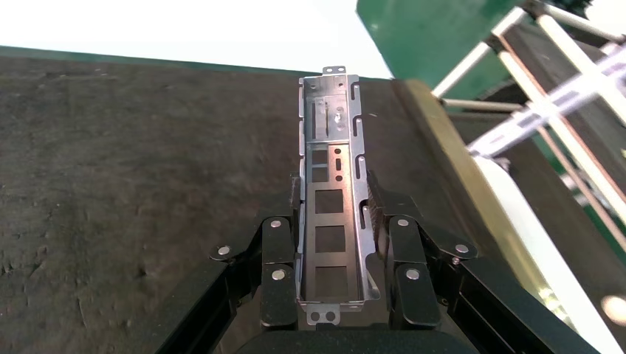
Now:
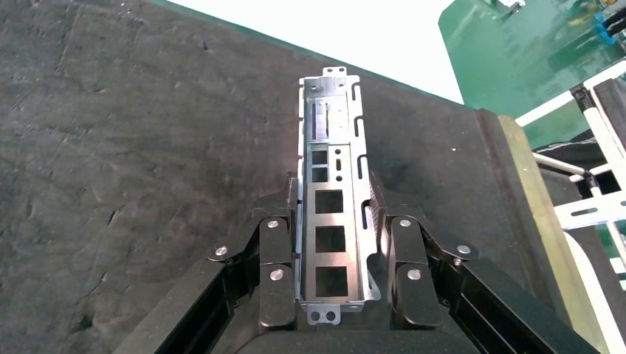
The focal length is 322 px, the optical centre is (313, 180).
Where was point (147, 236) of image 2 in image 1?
[163, 217]
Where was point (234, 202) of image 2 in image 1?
[214, 185]
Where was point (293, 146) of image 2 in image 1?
[246, 140]
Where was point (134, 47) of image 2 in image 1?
[116, 98]
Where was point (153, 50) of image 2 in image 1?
[129, 97]
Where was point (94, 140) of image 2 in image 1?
[111, 166]
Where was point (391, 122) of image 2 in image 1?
hidden
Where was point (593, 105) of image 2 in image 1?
[505, 49]
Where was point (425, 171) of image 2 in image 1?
hidden
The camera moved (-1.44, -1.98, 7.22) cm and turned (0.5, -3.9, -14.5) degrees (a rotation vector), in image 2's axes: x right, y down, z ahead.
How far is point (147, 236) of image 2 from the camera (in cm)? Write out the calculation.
Match in image 1: (163, 217)
Lens distortion: small
With the camera's turn undone = (163, 217) rotated by (-0.5, 3.9, 14.5) degrees = (184, 184)
Shift in y = 184 - 236 = -52 px
Pixels from centre = 184 - 180 = 4 px
Depth = (focal length * move down - pixels from centre * move ahead) / shift = (322 * (-1.98) - 4 * 7.22) / (-52) = (-637.56 - 28.88) / (-52) = -666.44 / (-52) = 12.8 cm
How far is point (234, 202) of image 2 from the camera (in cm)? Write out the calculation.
Match in image 1: (214, 185)
Lens distortion: small
With the camera's turn undone = (214, 185) rotated by (-0.5, 3.9, 14.5) degrees = (239, 166)
Shift in y = 166 - 202 = -36 px
Pixels from centre = 166 - 180 = -14 px
Depth = (focal length * move down - pixels from centre * move ahead) / shift = (322 * (-1.98) - (-14) * 7.22) / (-36) = (-637.56 - (-101.08)) / (-36) = -536.48 / (-36) = 14.9 cm
